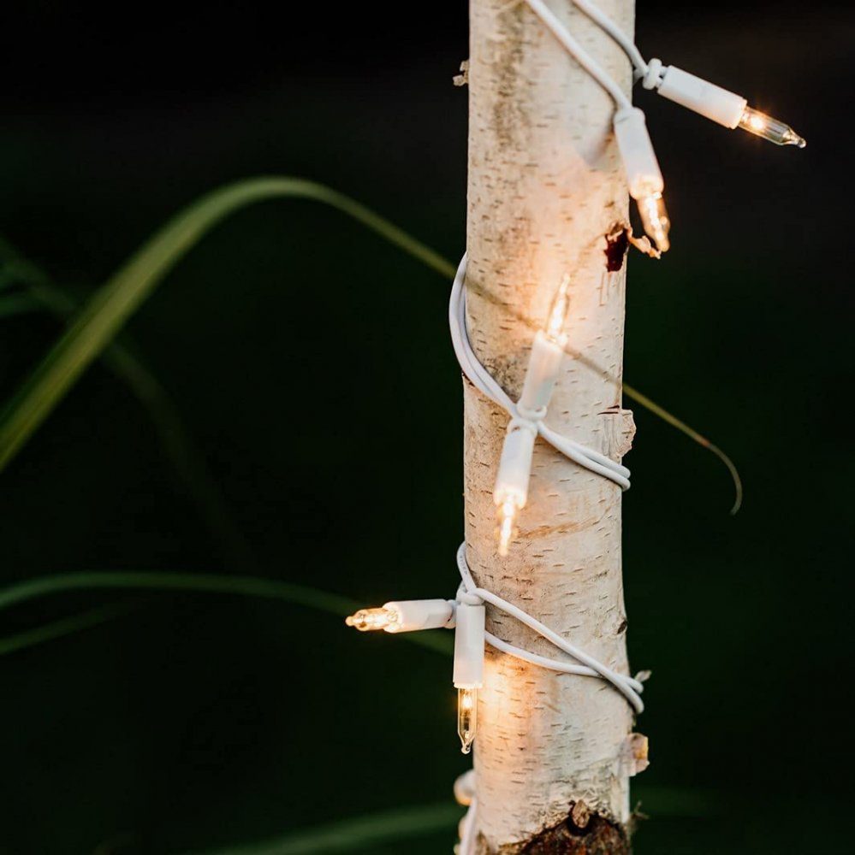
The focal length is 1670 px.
The Euclidean distance from the white bulb socket at 702,97 to the mini light bulb at 559,314 measures 8 centimetres.
Width-wise, the white bulb socket at 702,97 comes in at 1 centimetre.
The distance between the lens and the white bulb socket at 702,97 is 51 centimetres.
The longest side of the mini light bulb at 559,314 is approximately 2 centimetres.
